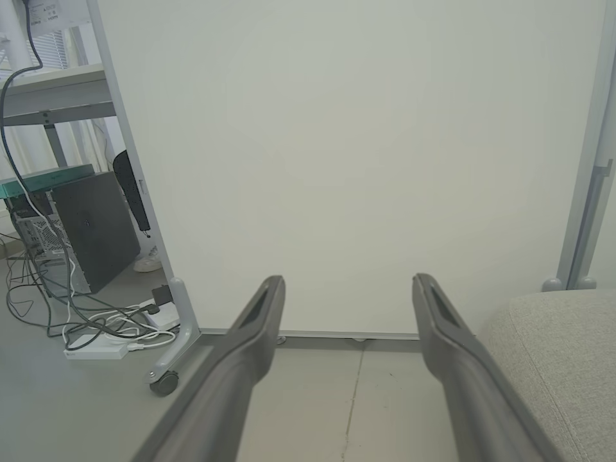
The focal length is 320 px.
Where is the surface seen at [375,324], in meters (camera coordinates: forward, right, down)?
(0.781, 0.170, 0.236)

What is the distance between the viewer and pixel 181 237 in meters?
0.80

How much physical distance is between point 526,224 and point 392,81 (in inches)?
15.68

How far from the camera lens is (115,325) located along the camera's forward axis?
1.09 meters

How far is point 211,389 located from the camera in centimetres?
6.9

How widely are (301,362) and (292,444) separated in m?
0.22

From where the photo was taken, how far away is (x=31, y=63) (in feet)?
2.77

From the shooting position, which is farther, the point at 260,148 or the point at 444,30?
the point at 260,148

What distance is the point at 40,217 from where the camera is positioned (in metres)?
1.18

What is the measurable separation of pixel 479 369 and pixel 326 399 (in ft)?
2.40

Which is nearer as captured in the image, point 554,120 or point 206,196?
point 554,120

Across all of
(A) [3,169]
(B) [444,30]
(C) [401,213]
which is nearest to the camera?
(B) [444,30]

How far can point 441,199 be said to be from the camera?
62.7 centimetres

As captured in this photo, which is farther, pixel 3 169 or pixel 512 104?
pixel 3 169

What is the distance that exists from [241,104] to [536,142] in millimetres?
577

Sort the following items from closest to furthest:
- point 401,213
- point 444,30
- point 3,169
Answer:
point 444,30, point 401,213, point 3,169

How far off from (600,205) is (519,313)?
372 millimetres

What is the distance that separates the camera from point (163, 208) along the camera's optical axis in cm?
78.0

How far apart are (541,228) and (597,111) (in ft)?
0.78

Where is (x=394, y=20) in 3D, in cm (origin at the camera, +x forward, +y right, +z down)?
(52.5, 14.8, -36.4)

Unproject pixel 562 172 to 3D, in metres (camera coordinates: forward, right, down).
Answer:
(0.555, 0.493, -0.114)

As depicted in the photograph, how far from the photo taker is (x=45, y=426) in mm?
747

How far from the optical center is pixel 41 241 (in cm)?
122.4
